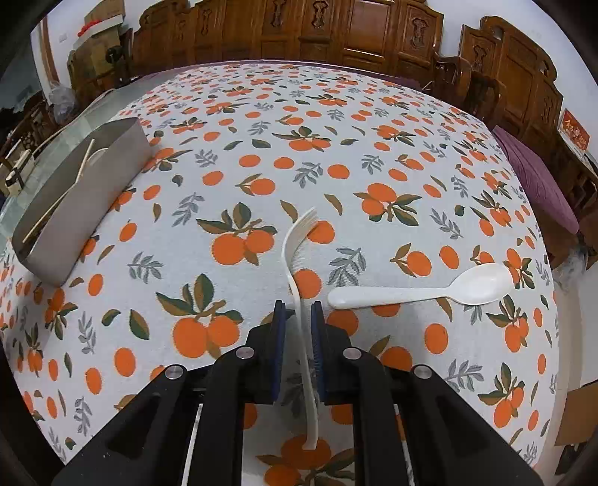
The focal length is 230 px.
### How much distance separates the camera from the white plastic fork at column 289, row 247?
around 6.2 inches

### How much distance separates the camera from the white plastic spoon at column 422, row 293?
around 5.5 inches

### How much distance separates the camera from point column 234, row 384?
around 2.4 inches

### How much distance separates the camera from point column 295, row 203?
around 7.2 inches

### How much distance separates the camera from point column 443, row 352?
around 4.8 inches

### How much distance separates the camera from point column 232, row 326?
around 5.2 inches

